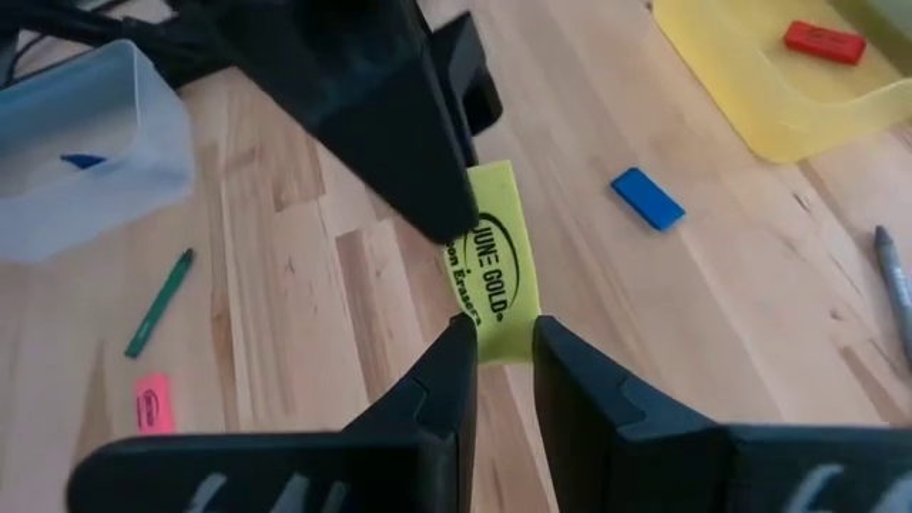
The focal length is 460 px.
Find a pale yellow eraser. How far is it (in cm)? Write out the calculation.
Position in the image: (495, 271)
Opposite edges: (469, 170), (511, 362)
Size in the image = sqrt((511 - 469)**2 + (362 - 170)**2) = 197 px
Physical size ~ 5.0 cm
Distance from the camera = focal length * physical size / size in the image = 460 * 5.0 / 197 = 11.7 cm
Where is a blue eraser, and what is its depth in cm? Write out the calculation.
Position in the image: (650, 200)
Opposite edges: (621, 172), (673, 224)
Size in the image = sqrt((673 - 621)**2 + (224 - 172)**2) = 74 px
Physical size ~ 5.0 cm
Distance from the camera = focal length * physical size / size in the image = 460 * 5.0 / 74 = 31.1 cm
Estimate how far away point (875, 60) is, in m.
0.319
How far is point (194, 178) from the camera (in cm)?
39.4
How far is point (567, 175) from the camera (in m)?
0.329
